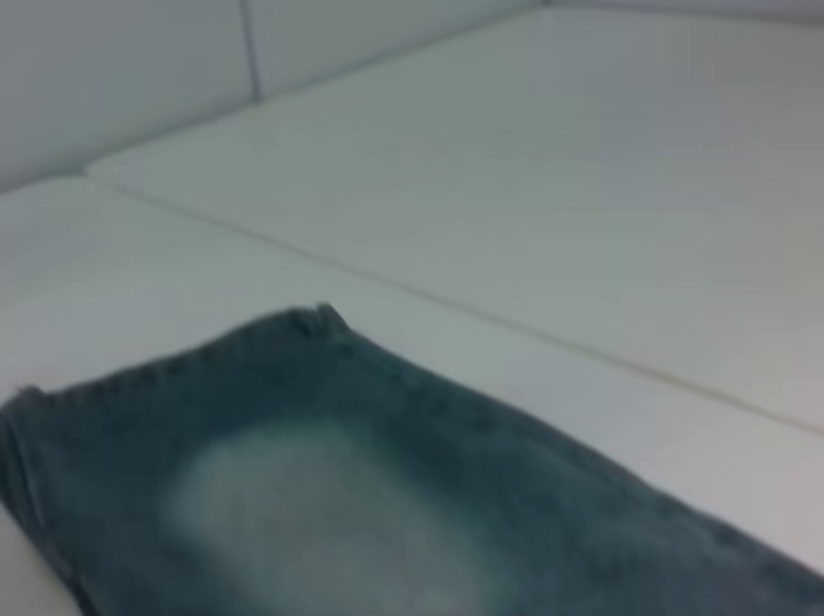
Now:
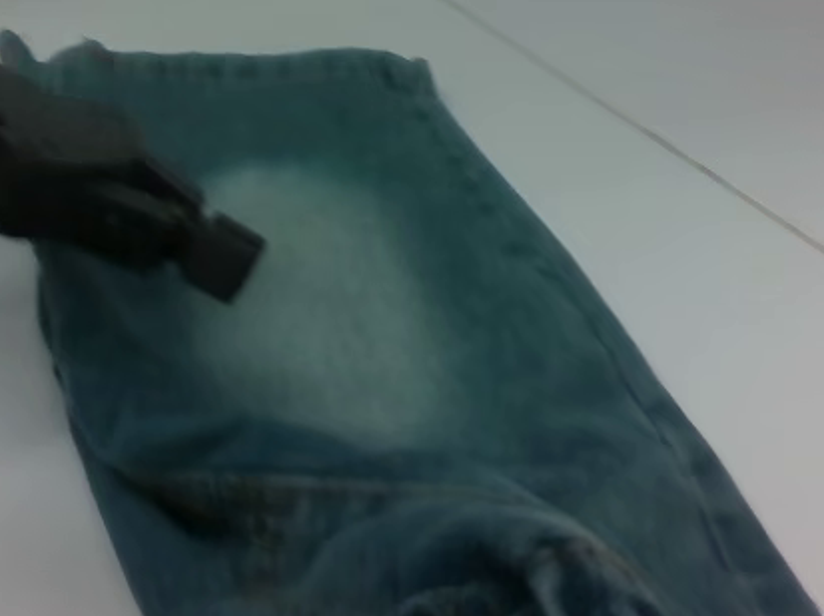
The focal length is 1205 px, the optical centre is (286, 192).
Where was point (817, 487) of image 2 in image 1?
out of view
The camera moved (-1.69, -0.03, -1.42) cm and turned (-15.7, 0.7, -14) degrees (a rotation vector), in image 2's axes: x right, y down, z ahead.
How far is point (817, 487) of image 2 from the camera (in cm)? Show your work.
Match in image 1: out of view, so can't triangulate
Estimated depth ≈ 40.1 cm
